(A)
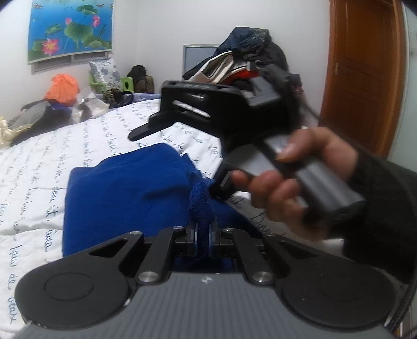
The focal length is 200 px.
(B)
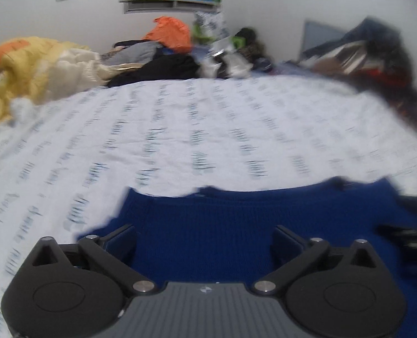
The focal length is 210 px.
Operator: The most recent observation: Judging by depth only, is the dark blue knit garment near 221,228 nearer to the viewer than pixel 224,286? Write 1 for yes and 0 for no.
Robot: 0
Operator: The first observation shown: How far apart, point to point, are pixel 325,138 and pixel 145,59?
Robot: around 300cm
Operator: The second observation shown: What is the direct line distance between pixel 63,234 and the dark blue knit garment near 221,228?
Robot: around 15cm
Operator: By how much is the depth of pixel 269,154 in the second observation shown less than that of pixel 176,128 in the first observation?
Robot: 25cm
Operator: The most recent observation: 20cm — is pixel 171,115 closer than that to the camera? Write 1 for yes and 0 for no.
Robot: 0
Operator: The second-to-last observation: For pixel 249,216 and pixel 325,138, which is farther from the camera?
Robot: pixel 249,216
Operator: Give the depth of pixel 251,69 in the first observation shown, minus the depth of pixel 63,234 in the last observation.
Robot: 133cm
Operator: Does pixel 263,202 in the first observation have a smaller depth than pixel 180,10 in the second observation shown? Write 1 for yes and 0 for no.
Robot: 1
